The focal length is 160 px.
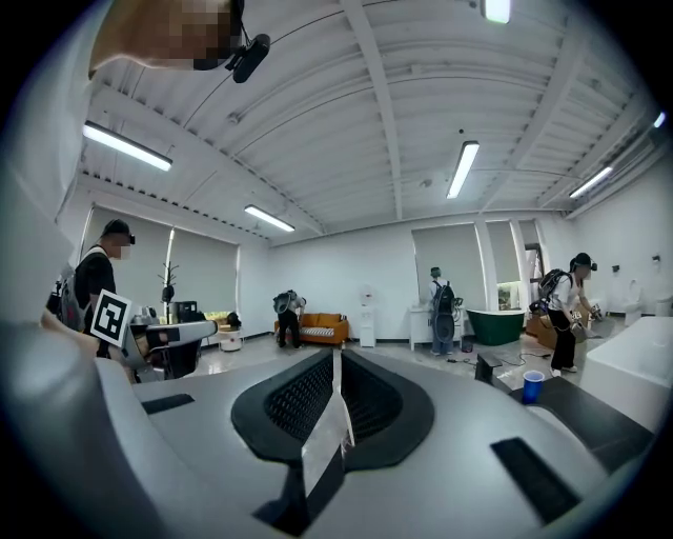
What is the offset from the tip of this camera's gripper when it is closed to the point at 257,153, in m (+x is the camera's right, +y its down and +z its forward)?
(-1.004, -1.528, 1.491)

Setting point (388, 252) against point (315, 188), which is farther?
point (388, 252)

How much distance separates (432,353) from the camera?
2.31 m

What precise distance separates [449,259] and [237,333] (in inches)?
187.16

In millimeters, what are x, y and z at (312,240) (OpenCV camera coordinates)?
(-674, -819, 4186)

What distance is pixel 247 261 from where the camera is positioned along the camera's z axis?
398.2cm

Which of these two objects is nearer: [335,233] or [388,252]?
[388,252]

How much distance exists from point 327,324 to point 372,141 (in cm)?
339.6

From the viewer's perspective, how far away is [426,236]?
3.27 meters

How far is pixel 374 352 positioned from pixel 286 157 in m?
3.43

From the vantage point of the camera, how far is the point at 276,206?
259.8 centimetres

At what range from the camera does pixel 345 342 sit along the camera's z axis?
11.083 ft

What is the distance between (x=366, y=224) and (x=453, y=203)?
201.1 cm

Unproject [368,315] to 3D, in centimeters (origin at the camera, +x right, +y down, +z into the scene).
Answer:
(62.8, 90.8, 318.0)

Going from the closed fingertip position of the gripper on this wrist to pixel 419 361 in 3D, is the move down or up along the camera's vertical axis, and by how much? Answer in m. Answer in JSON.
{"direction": "down", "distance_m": 1.350}

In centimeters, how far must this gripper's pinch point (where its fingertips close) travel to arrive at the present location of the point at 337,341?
322.5

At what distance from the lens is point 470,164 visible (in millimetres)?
1354

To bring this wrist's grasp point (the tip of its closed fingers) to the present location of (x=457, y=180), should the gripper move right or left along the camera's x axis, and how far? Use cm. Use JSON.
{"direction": "right", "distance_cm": 163.1}

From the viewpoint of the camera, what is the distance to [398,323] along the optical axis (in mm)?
3207

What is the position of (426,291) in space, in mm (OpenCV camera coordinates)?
(1874, 422, 3115)

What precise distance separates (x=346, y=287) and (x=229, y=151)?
3.30 meters

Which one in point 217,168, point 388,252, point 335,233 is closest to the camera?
point 217,168

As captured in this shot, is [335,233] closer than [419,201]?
No

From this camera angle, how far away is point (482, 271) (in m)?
2.75

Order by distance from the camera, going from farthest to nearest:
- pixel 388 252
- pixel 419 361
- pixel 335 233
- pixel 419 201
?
pixel 335 233 > pixel 388 252 > pixel 419 201 > pixel 419 361

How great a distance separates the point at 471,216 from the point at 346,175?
302.0 cm

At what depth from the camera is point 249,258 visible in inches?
159.46
